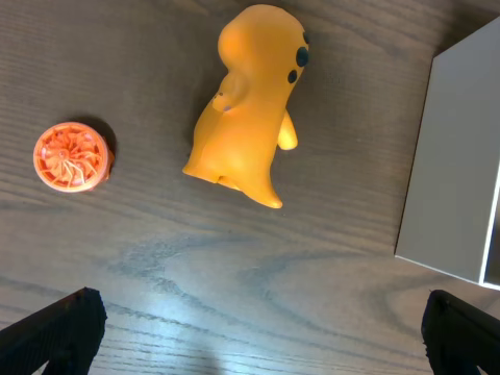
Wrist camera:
Check whether the width of the small orange disc is under 30 mm. -> No
need distance the yellow toy located at column 243, row 125 to the small orange disc located at column 72, row 151
Use a full sentence. -> The direct distance between the yellow toy located at column 243, row 125 and the small orange disc located at column 72, row 151 works out to 130 mm.
How far from the camera would you say the small orange disc is? Use a full sentence. -> The small orange disc has a depth from the camera of 247 mm.
